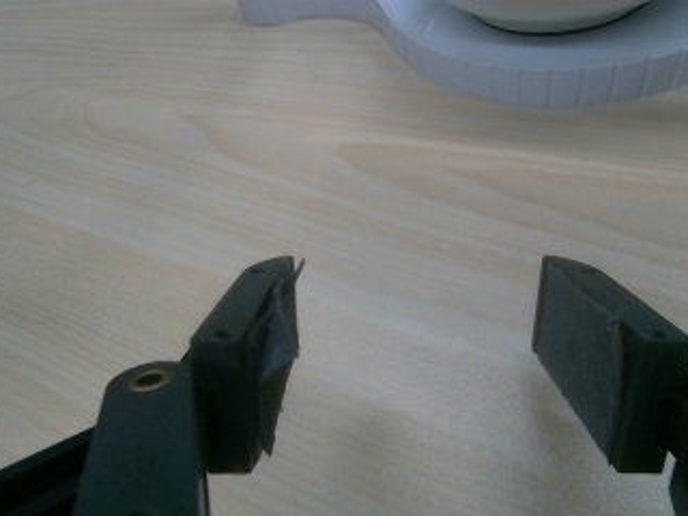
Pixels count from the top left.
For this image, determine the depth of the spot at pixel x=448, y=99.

0.180 metres

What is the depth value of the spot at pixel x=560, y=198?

0.142 metres

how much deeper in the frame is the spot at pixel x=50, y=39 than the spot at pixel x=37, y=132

0.060 metres

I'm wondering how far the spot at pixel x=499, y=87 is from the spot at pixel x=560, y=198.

0.053 metres

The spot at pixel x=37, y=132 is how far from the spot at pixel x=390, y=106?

0.190 metres

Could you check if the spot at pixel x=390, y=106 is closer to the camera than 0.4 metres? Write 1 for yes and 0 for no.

1

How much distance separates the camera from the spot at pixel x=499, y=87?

0.169 metres

